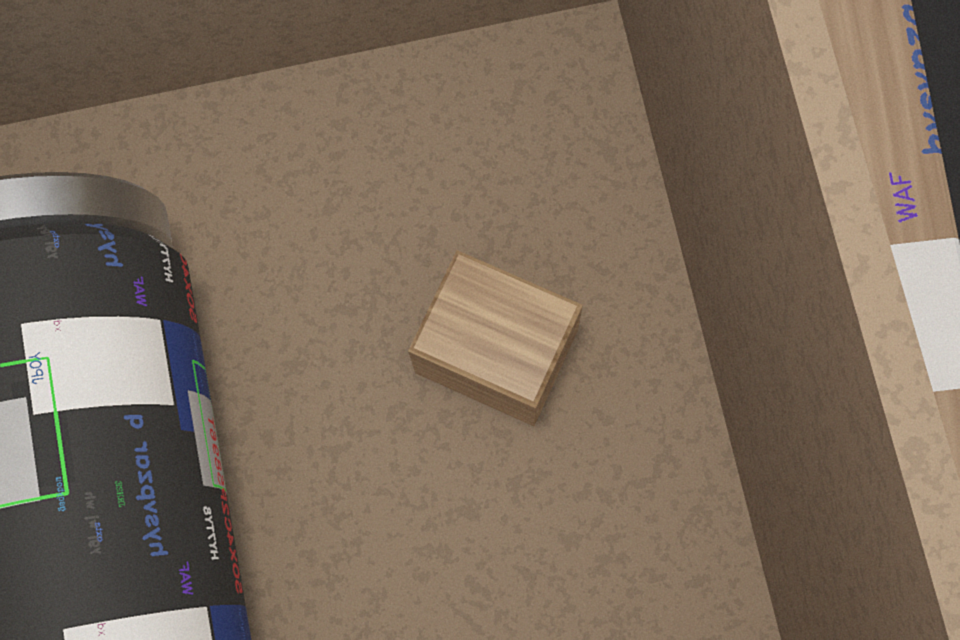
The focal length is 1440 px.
Before I do anything, I need to know how wide the block @ x=495, y=337 is. (Unit: m) Tell me briefly.
Answer: I'd say 0.042 meters.
